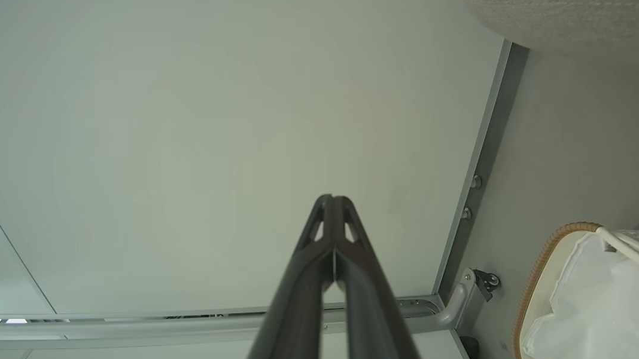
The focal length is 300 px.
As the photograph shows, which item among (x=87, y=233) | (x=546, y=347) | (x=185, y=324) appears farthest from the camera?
(x=185, y=324)

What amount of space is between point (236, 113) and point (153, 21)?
0.695 ft

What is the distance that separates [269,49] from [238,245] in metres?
0.486

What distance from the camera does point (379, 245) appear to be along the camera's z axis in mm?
814

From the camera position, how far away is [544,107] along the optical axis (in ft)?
1.873

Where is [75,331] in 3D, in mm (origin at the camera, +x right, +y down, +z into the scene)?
(-682, 426, 797)

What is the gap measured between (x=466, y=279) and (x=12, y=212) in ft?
3.646

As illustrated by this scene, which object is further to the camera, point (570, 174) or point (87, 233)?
point (87, 233)

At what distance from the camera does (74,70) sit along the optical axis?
1.769 ft

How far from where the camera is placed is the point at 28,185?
63.6 centimetres

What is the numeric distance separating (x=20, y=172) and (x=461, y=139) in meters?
0.990

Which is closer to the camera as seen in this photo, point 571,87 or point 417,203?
point 571,87

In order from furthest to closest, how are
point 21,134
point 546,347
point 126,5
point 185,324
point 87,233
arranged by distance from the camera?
point 185,324 > point 87,233 > point 21,134 > point 126,5 > point 546,347

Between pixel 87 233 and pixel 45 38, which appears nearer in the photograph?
pixel 45 38

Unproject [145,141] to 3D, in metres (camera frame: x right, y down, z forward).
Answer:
(-0.367, -0.081, 0.616)

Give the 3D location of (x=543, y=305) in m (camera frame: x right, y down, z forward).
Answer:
(0.343, 0.193, 0.432)

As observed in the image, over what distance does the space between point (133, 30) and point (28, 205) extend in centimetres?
49.1

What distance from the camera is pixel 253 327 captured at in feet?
2.762

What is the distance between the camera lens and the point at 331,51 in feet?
1.871

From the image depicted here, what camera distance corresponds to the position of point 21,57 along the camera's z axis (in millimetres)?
518

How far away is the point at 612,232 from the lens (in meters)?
0.306

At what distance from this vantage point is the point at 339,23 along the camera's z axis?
54.9 centimetres

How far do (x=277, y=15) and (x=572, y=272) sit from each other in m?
0.632
